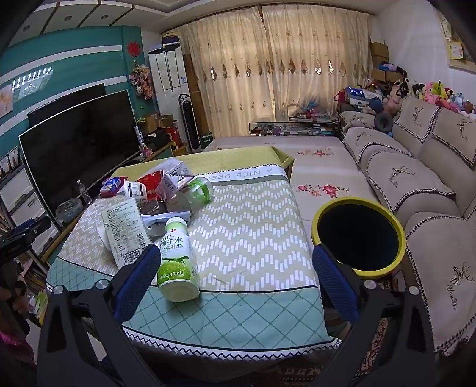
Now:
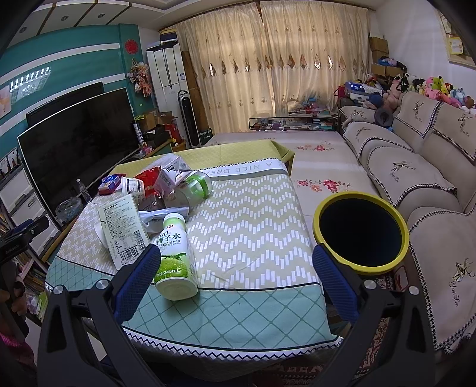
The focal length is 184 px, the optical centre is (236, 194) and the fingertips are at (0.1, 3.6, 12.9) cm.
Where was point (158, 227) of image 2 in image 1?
[160, 231]
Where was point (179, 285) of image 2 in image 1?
[182, 287]
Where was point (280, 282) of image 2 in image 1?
[279, 285]
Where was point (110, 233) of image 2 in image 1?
[113, 236]
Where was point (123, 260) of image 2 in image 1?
[126, 262]
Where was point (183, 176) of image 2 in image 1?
[185, 181]
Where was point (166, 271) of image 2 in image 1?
[169, 274]
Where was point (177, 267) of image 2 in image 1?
[180, 270]
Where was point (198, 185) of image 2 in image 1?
[200, 189]
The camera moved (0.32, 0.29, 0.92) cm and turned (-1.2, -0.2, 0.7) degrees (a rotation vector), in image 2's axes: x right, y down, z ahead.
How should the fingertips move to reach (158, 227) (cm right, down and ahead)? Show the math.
In image 1: (160, 231)
Lens distortion: small
Without the rotation = (160, 231) rotated by (1.2, 0.2, -0.7) degrees = (161, 228)
Shift in x = 161 - 158 = 3 px, too small to triangulate
Depth: about 31.7 cm
Right of the camera: about -14.6 cm
Down from the camera: about 6.2 cm
Offset = (right, down, depth) - fingertips = (-14.6, 6.2, 31.7) - (0.1, 3.6, 12.9) = (-14.7, 2.6, 18.8) cm
Between the fingers? no
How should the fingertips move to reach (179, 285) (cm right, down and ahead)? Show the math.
In image 1: (182, 287)
Lens distortion: too large to triangulate
Depth: about 18.8 cm
Right of the camera: about -6.6 cm
Down from the camera: about 10.5 cm
Offset = (right, down, depth) - fingertips = (-6.6, 10.5, 18.8) - (0.1, 3.6, 12.9) = (-6.7, 6.9, 5.9) cm
Between the fingers? no
